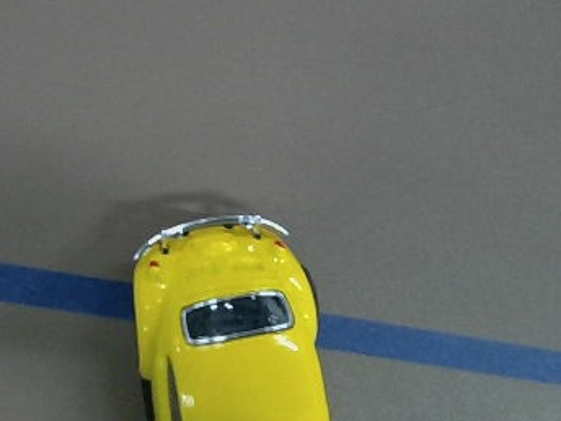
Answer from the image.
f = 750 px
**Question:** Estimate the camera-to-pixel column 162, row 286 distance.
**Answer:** 18.3 cm.

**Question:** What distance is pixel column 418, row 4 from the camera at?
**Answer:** 22.3 cm.

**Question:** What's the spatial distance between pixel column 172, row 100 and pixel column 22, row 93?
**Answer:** 4.0 cm.

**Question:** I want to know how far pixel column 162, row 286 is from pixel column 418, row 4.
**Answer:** 11.1 cm.

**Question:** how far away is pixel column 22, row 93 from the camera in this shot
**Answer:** 19.4 cm.

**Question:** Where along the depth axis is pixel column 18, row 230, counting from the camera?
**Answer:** 19.4 cm.

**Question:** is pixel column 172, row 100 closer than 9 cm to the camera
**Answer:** No.

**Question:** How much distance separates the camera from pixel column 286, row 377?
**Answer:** 17.8 cm.

